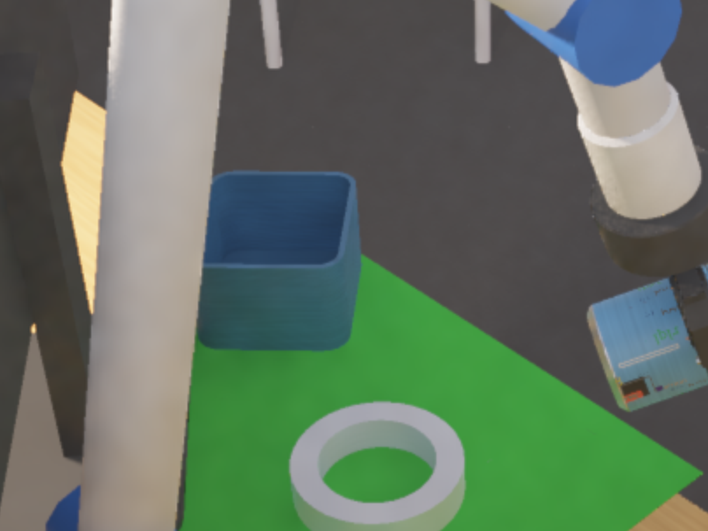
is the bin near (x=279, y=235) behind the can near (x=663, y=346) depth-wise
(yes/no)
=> yes
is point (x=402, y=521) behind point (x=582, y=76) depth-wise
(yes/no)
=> yes
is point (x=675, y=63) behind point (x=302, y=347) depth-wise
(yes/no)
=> yes
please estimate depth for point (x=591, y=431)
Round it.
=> Depth: 42 inches.
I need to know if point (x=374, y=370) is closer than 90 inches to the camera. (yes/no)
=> yes
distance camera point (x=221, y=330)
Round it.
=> 45 inches, roughly.
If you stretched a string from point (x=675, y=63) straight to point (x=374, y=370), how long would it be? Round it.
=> Estimated: 73 inches.
